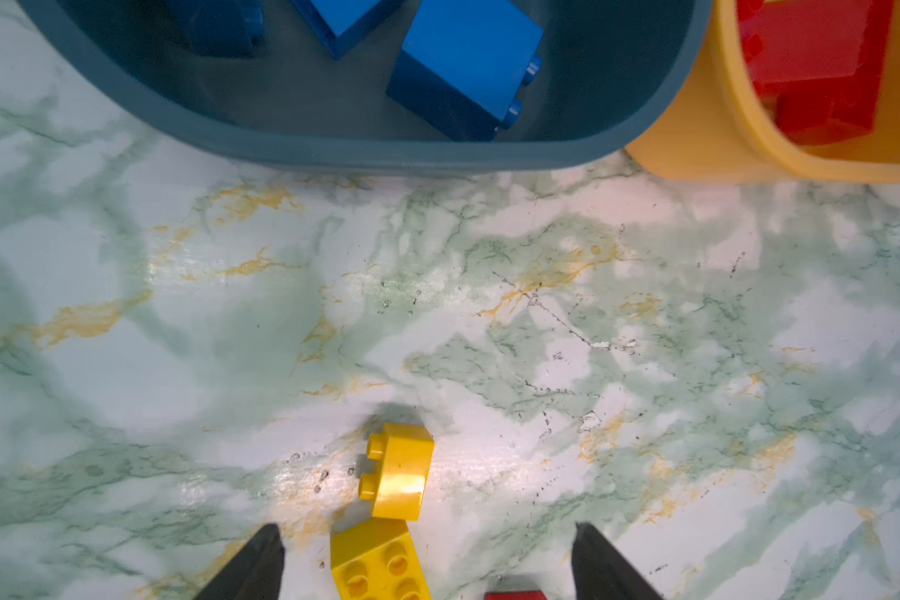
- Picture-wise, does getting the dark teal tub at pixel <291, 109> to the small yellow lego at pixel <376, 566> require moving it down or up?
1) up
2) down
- 2)
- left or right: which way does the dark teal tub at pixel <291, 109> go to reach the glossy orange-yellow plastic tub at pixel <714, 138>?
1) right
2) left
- 1)
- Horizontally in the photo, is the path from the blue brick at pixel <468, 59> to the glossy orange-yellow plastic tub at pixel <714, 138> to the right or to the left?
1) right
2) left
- 1)
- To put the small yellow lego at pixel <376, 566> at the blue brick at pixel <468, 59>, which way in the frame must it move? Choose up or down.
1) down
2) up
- 2)
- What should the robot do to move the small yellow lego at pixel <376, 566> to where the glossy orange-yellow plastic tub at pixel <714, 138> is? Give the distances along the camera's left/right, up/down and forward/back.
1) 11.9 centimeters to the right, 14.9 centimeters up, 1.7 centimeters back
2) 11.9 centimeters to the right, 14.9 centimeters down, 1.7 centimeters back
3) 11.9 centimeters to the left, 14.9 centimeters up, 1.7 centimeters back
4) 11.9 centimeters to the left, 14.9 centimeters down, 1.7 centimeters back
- 1)
